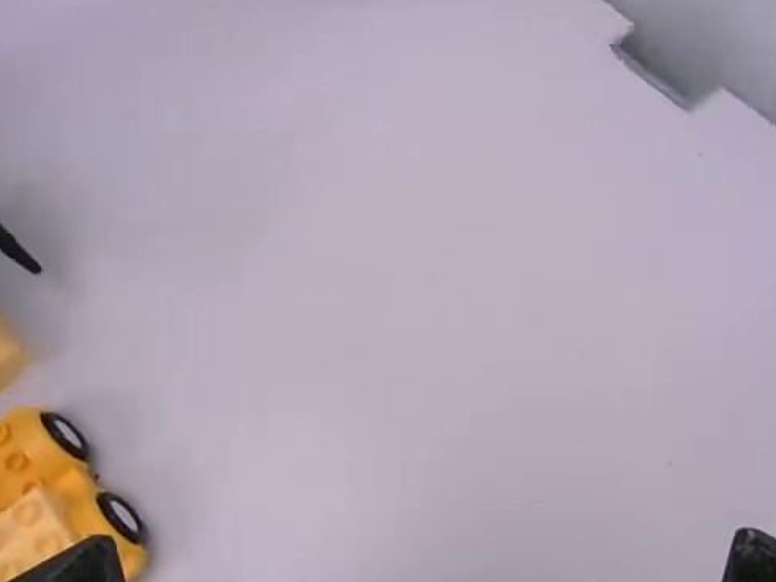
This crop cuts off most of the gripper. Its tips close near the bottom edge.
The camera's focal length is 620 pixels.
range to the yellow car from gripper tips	24 cm
